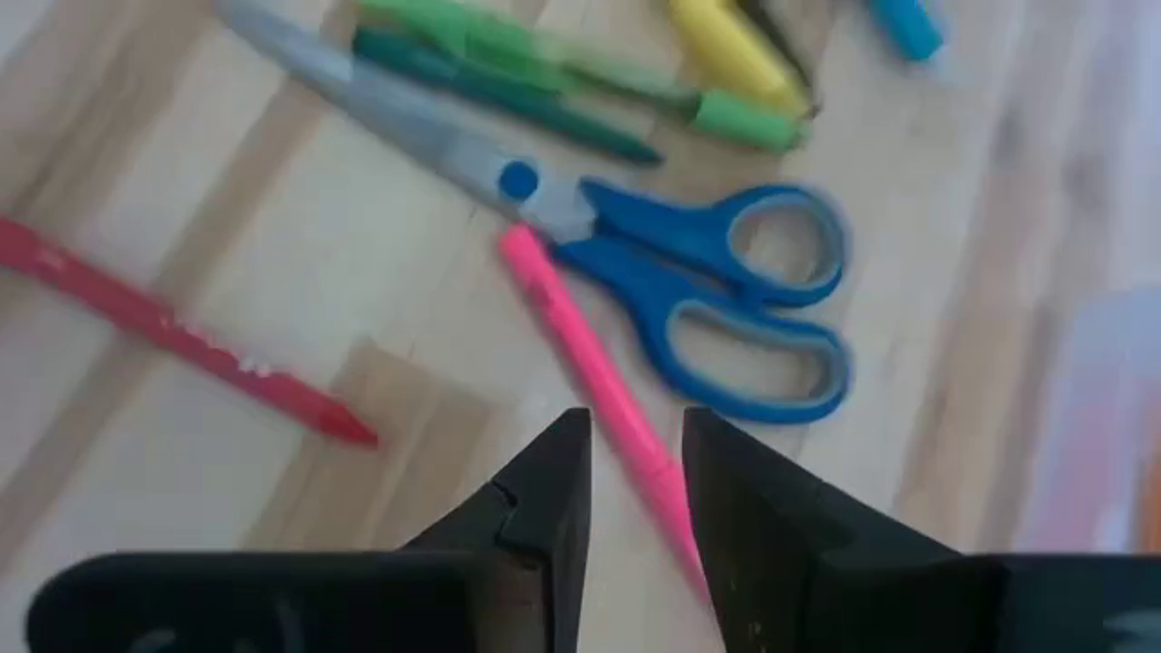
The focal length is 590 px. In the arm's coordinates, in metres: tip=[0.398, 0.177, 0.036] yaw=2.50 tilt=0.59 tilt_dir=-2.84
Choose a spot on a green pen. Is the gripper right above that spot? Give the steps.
Green pen: at (381, 46)
Spot straight below the gripper: (551, 416)
Error right in the image ≈ -0.047 m
Error up in the image ≈ 0.091 m
Image right, in the arm's axes = (cos(yaw), sin(yaw)) = (cos(2.50), sin(2.50)) = (-0.801, 0.598)
Image up, in the arm's axes = (-sin(yaw), cos(yaw)) = (-0.598, -0.801)
Move = error right · image right + error up · image up = -0.047 · (-0.801, 0.598) + 0.091 · (-0.598, -0.801) = (-0.017, -0.101) m
Target = tip + move = (0.398, 0.177) + (-0.017, -0.101) = (0.381, 0.076) m
Distance to move = √((-0.017)² + (-0.101)²) = 0.102 m
Lined up (within 0.02 m)? 0.102 ≥ 0.02, so no
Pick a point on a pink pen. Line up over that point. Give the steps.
Pink pen: at (650, 465)
Spot straight below the gripper: (551, 416)
Error right in the image ≈ 0.026 m
Error up in the image ≈ -0.013 m
Image right, in the arm's axes = (cos(yaw), sin(yaw)) = (cos(2.50), sin(2.50)) = (-0.801, 0.598)
Image up, in the arm's axes = (-sin(yaw), cos(yaw)) = (-0.598, -0.801)
Move = error right · image right + error up · image up = 0.026 · (-0.801, 0.598) + (-0.013) · (-0.598, -0.801) = (-0.013, 0.026) m
Target = tip + move = (0.398, 0.177) + (-0.013, 0.026) = (0.385, 0.203) m
Distance to move = √((-0.013)² + 0.026²) = 0.029 m
Lined up already (within 0.02 m)? 0.029 ≥ 0.02, so no
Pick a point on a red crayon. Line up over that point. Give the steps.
Red crayon: at (33, 256)
Spot straight below the gripper: (551, 416)
Error right in the image ≈ -0.110 m
Error up in the image ≈ 0.032 m
Image right, in the arm's axes = (cos(yaw), sin(yaw)) = (cos(2.50), sin(2.50)) = (-0.801, 0.598)
Image up, in the arm's axes = (-sin(yaw), cos(yaw)) = (-0.598, -0.801)
Move = error right · image right + error up · image up = -0.110 · (-0.801, 0.598) + 0.032 · (-0.598, -0.801) = (0.069, -0.091) m
Target = tip + move = (0.398, 0.177) + (0.069, -0.091) = (0.467, 0.086) m
Distance to move = √(0.069² + (-0.091)²) = 0.114 m
Lined up already (within 0.02 m)? 0.114 ≥ 0.02, so no
